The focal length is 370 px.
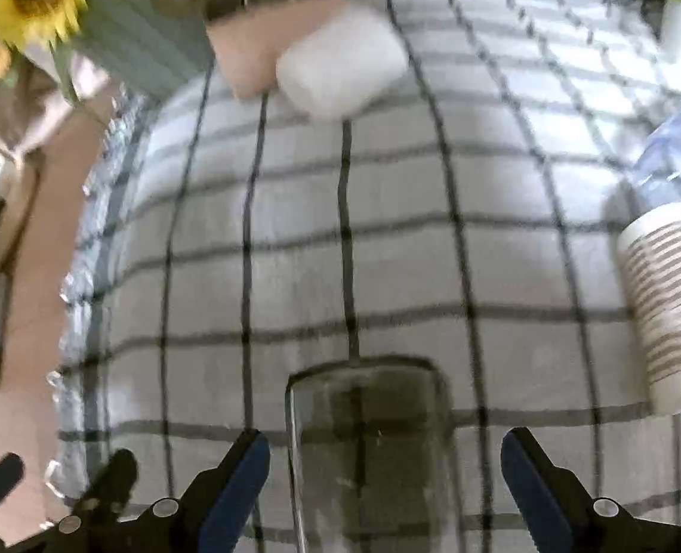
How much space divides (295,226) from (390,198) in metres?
0.057

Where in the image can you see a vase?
(141, 39)

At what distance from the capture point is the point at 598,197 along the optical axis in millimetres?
179

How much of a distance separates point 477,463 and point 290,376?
0.103 m

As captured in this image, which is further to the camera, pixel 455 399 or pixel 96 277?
pixel 96 277

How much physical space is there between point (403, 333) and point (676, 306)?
0.434 feet

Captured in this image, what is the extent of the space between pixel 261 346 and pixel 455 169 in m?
0.150

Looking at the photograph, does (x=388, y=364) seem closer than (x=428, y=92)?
Yes

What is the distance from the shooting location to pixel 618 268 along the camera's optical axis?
162mm

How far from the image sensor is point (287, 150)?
0.240 m

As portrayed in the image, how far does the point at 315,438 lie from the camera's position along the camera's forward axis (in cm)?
16.9

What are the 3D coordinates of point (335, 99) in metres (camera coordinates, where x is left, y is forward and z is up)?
(0.006, 0.208, 0.109)

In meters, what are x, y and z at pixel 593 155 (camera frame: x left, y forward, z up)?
(-0.160, 0.191, 0.087)

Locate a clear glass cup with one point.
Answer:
(373, 475)

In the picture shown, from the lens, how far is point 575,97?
0.694 ft

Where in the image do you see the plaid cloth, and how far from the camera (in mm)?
(439, 260), 187 mm

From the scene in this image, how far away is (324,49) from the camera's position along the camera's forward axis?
0.634 feet

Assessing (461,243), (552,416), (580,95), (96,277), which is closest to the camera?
(552,416)

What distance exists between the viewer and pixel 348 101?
0.213 metres

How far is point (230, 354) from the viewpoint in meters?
0.196
